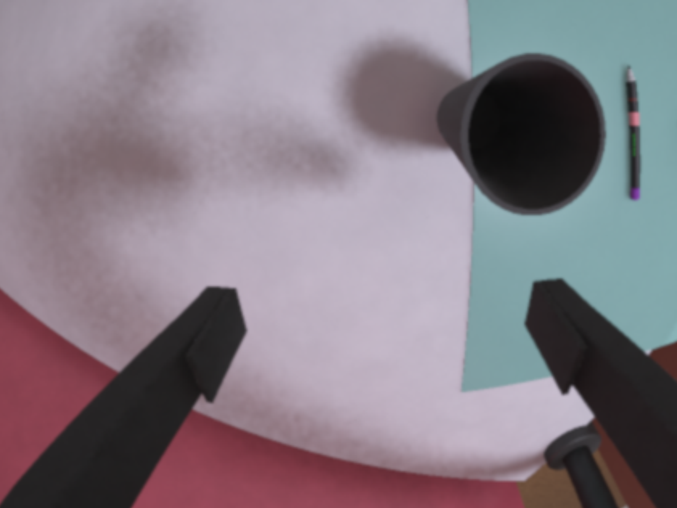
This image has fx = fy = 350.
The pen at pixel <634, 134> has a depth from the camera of 20.4 cm.
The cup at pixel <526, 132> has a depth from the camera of 18.6 cm.
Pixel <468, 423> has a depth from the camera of 36.7 cm.
